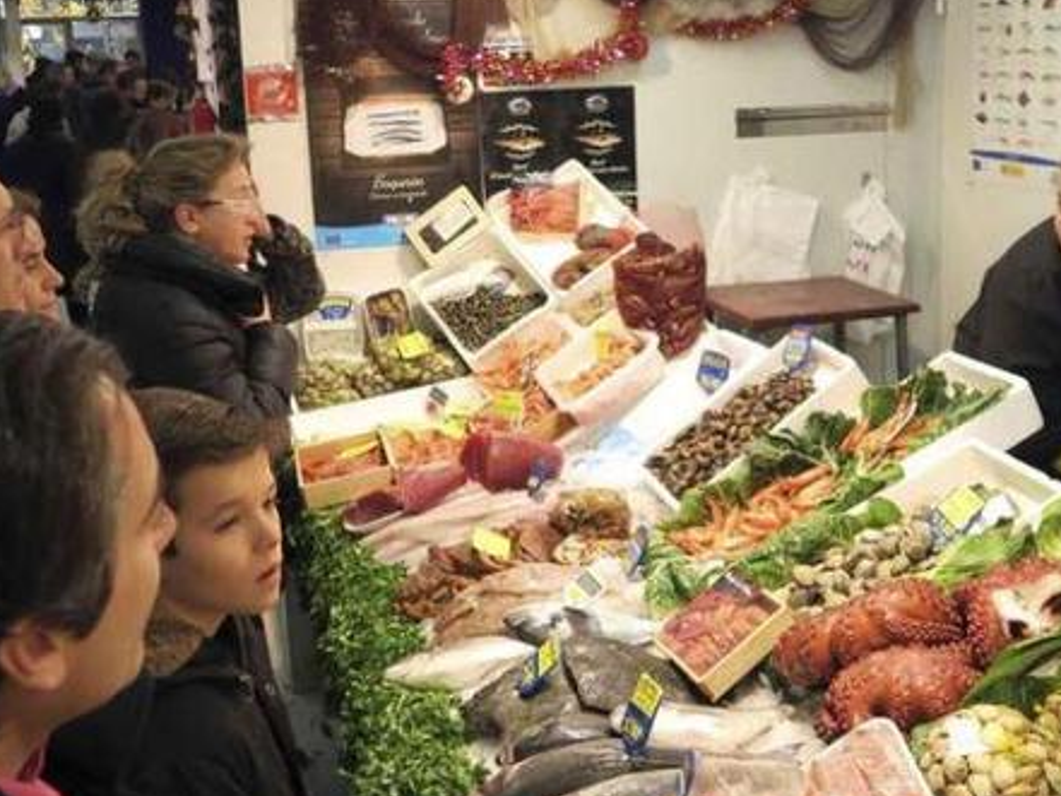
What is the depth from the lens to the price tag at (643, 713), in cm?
221.9
